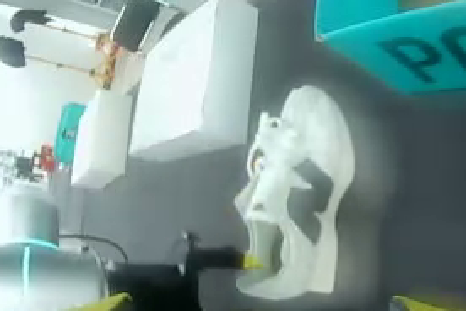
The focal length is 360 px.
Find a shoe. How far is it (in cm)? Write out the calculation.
Location: (301, 159)
Edges: (275, 298), (311, 86)
Size in pixels = √((311 − 275)² + (298 − 86)²) = 215 px
Physical size ≈ 28.3 cm
Distance from the camera = focal length × physical size / size in pixels = 360 × 28.3 / 215 = 47.4 cm
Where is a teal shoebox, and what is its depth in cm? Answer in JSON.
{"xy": [387, 41], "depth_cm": 28.6}
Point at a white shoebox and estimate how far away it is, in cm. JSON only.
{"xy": [193, 109], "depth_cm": 62.1}
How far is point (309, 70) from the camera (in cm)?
54.7
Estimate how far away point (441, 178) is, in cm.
35.7
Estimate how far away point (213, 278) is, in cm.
67.4
